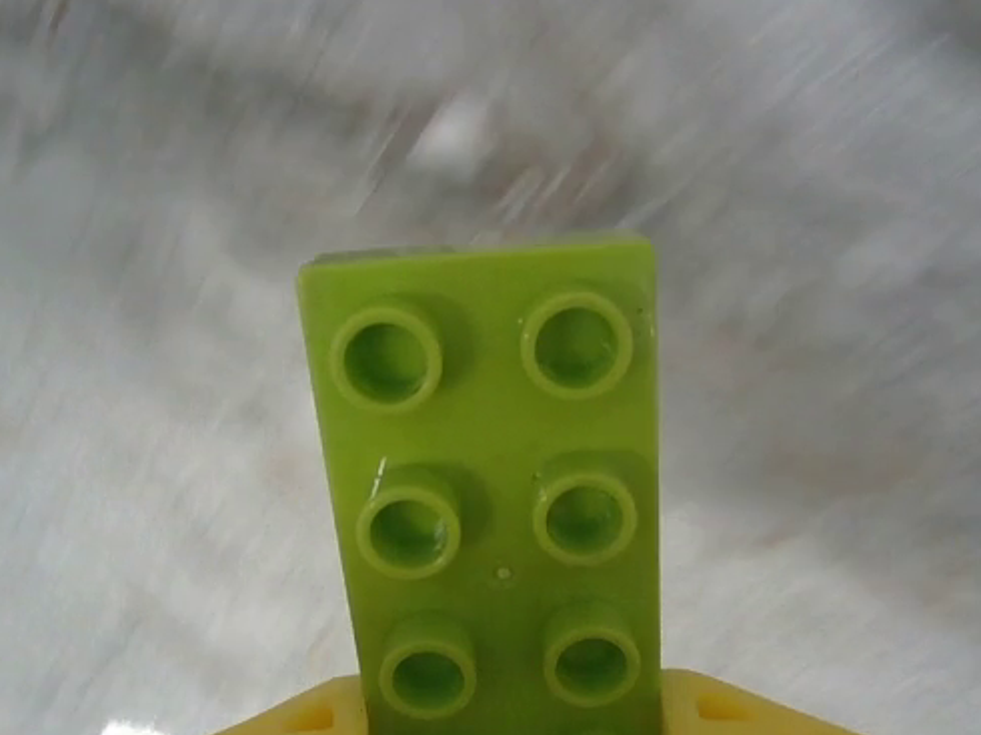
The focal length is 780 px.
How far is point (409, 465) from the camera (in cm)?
7.3
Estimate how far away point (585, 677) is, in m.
0.08
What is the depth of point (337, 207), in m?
0.24
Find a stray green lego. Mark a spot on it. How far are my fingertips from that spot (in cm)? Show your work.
Where the fingertips would meet: at (518, 717), depth ≈ 9.3 cm
Stray green lego: at (487, 379), depth ≈ 7.1 cm
Forward = object depth - fingertip depth = 7.1 - 9.3 = -2.2 cm
Right of the fingertips ≈ -0.3 cm
Down from the fingertips ≈ -3.9 cm
Distance = sqrt(forward^2 + right^2 + down^2) = sqrt((-2.2)^2 + (-0.3)^2 + (-3.9)^2) = 4.5 cm
